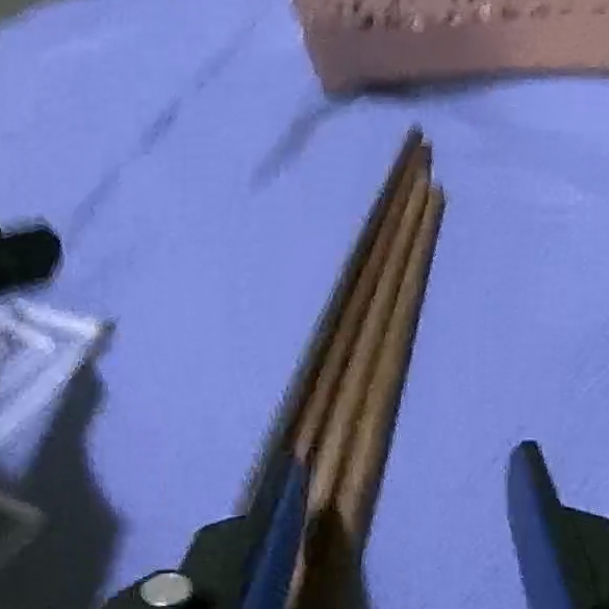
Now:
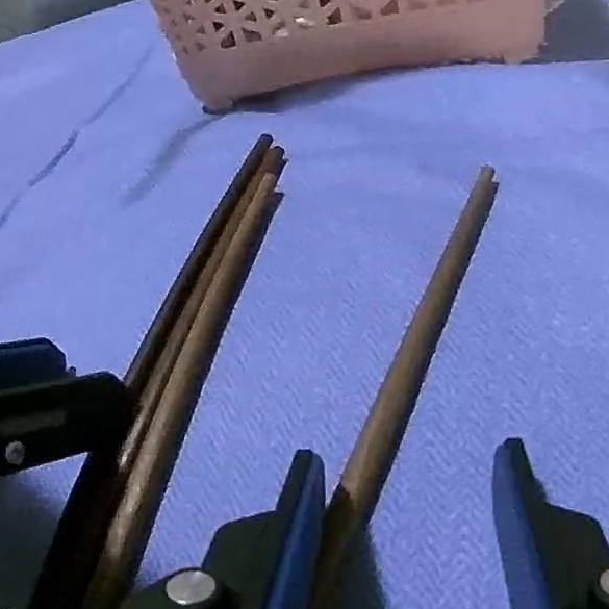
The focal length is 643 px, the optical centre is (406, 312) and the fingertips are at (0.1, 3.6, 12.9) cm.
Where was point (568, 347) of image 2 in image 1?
out of view
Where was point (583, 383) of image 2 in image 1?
out of view
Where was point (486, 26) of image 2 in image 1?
out of view
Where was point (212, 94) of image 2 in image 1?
[340, 80]
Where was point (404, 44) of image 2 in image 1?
[545, 50]
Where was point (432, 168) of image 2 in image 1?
[588, 185]
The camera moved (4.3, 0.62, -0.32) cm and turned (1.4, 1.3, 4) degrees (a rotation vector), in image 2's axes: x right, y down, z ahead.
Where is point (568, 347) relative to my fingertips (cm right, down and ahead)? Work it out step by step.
Same point in image 1: out of view, so can't triangulate
Depth ≈ 14.7 cm
Right of the camera = (x - centre x) × depth / focal length = (568 - 406) × 14.7 / 643 = 3.7 cm
Down from the camera = (y - centre y) × depth / focal length = (347 - 312) × 14.7 / 643 = 0.8 cm
From the fingertips = (right, down, depth) - fingertips = (3.7, 0.8, 14.7) - (0.1, 3.6, 12.9) = (3.6, -2.8, 1.8) cm
Would the fingertips close on that exact spot? no
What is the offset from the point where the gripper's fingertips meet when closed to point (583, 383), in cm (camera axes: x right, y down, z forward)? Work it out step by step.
Same point in image 1: out of view, so can't triangulate
Depth ≈ 14.0 cm
Right of the camera ≈ 4.0 cm
Down from the camera ≈ 1.6 cm
From the fingertips = (right, down, depth) - fingertips = (4.0, 1.6, 14.0) - (0.1, 3.6, 12.9) = (3.9, -2.0, 1.1) cm
Would the fingertips close on that exact spot? no
